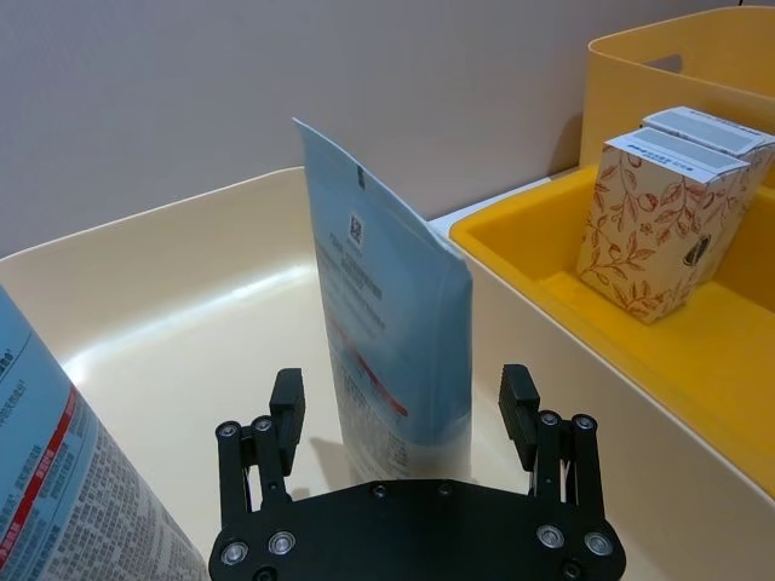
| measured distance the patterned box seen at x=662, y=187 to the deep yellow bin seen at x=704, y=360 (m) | 0.10 |
